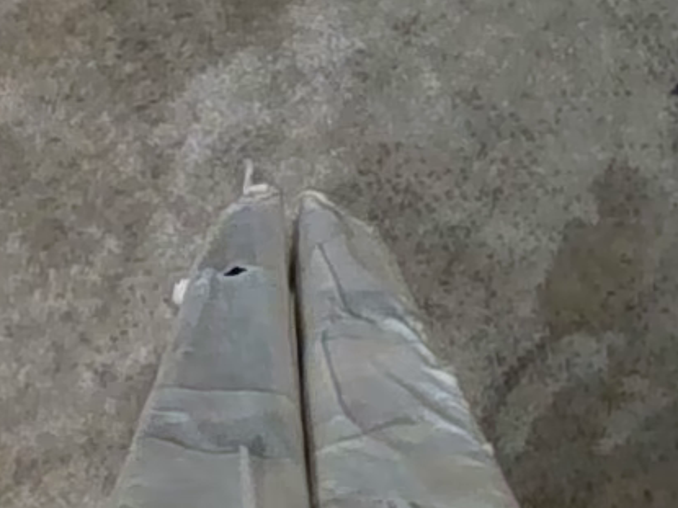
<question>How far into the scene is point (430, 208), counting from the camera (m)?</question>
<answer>Its depth is about 0.586 metres.</answer>
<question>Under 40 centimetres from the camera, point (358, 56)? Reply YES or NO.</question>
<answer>NO</answer>
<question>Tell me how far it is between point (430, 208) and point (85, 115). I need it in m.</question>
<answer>Roughly 0.193 metres.</answer>
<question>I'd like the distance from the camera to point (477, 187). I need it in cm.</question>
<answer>That's 59.1 centimetres.</answer>
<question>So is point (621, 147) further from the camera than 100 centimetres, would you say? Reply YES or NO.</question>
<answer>NO</answer>
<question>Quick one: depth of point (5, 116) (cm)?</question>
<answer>Depth: 54.9 centimetres.</answer>
